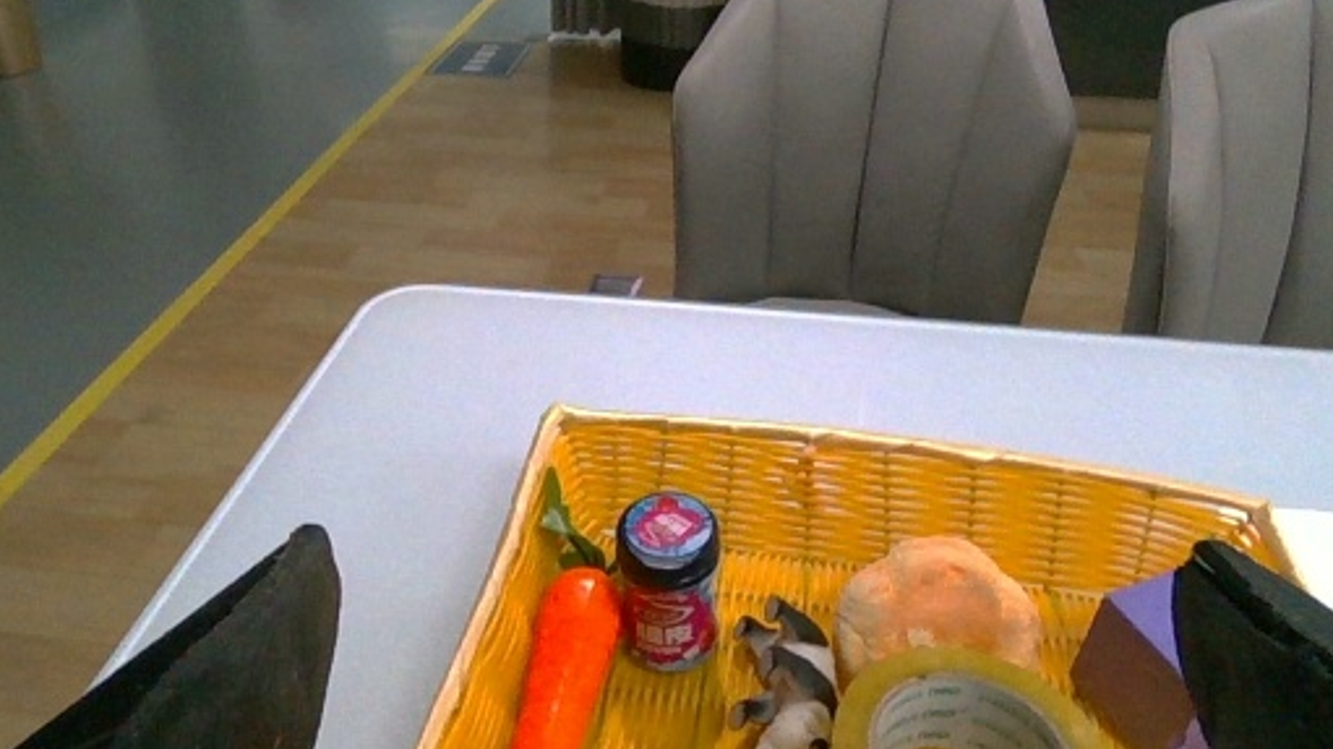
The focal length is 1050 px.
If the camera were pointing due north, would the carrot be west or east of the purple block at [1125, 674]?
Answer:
west
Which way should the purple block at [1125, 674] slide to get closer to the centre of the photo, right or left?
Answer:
left
